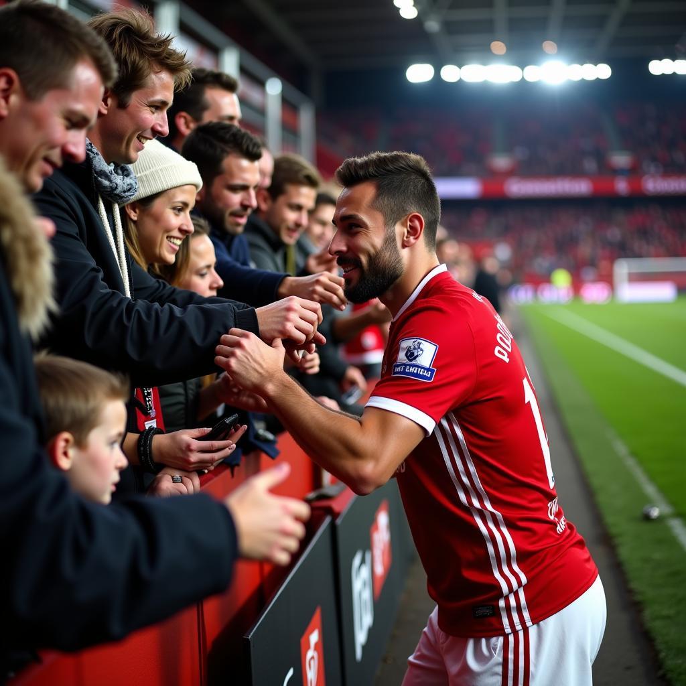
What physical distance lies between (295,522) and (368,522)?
3010mm

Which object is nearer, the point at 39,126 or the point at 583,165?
the point at 39,126

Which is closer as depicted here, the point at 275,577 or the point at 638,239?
the point at 275,577

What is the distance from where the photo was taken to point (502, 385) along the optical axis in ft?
7.68

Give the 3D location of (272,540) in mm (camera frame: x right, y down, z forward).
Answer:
(-112, 314, 1282)

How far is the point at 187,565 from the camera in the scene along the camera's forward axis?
1188 mm

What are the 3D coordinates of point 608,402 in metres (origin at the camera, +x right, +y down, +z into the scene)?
(3.84, 0.86, 11.65)

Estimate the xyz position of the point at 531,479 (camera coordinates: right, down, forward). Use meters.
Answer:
(0.55, 0.40, 2.36)

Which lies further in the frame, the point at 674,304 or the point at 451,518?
the point at 674,304

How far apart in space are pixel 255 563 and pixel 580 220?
42.6 m

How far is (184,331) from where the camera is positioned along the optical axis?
6.67 ft

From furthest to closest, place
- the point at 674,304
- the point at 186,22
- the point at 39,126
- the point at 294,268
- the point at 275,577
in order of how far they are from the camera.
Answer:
the point at 674,304 > the point at 186,22 > the point at 294,268 > the point at 275,577 > the point at 39,126

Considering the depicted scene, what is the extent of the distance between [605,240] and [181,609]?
143 feet

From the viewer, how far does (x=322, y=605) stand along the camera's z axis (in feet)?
10.7

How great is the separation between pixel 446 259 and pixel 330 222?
17.5 feet

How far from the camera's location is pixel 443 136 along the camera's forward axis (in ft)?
144

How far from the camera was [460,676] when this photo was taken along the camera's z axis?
92.2 inches

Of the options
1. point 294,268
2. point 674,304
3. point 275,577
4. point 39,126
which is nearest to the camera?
point 39,126

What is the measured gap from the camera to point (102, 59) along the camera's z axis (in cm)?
150

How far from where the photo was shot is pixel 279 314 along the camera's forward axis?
2.21 meters

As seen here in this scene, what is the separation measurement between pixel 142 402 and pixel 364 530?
185cm

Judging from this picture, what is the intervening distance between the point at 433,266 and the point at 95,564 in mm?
1716

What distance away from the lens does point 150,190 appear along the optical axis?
9.32 ft
